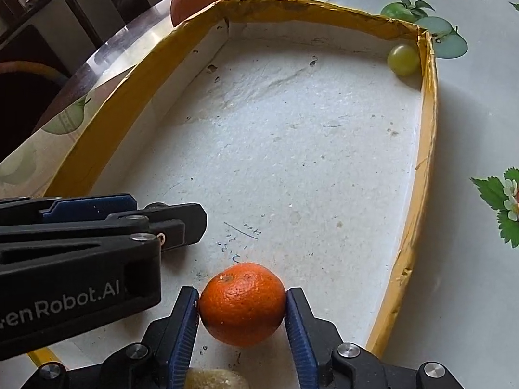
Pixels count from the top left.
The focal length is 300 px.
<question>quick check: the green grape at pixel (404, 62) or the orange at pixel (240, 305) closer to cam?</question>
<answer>the orange</answer>
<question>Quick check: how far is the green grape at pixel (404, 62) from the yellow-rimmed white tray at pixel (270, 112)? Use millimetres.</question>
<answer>Best guess: 107 millimetres.</answer>
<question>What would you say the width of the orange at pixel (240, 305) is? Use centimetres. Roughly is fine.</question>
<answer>Close to 3 centimetres.</answer>
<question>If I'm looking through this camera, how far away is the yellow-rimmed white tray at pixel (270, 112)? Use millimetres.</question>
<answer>194 millimetres, roughly.</answer>
